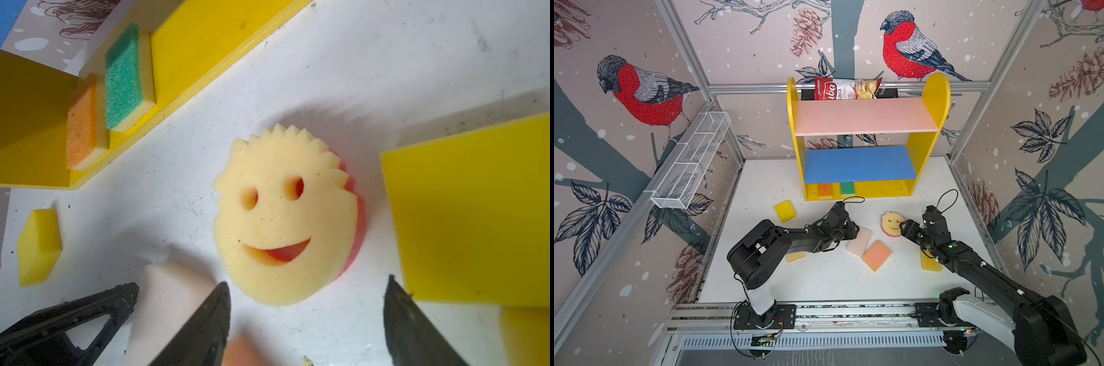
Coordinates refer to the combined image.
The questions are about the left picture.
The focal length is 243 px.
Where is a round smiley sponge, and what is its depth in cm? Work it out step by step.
Position in the image: (284, 218)
Endpoints: (248, 140), (320, 289)
Span in pixels = sqrt((320 - 248)^2 + (289 - 140)^2) = 165 px
True span: about 9.8 cm
Distance from the camera = focal length * true span / span in pixels = 243 * 9.8 / 165 = 14.4 cm
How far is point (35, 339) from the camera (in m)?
0.164
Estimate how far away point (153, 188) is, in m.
0.281
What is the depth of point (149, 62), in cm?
29.9
